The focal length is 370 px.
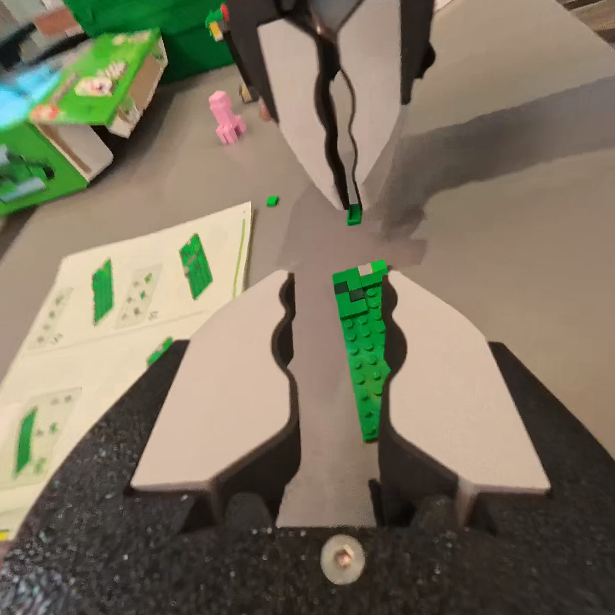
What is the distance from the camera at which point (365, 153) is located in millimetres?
178

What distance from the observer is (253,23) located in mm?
169

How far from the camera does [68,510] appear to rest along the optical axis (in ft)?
0.206

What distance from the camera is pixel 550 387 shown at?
14.6 centimetres

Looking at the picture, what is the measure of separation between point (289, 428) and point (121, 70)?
1.580 ft

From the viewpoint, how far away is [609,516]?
0.180 feet

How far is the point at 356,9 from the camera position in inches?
5.95

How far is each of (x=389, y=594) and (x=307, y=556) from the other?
0.037 feet

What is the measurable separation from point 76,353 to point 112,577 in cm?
24.7

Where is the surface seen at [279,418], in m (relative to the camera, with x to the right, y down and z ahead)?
(-0.005, 0.022, 0.075)

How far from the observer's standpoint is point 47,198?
43.0 cm

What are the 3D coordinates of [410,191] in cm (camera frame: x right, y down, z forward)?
(7.2, -7.9, 24.4)

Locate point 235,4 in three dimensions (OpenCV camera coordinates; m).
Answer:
(-0.031, -0.137, 0.168)

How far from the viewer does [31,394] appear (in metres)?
0.256

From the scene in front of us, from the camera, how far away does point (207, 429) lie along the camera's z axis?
7.4 cm

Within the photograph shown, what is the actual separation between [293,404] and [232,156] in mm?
330
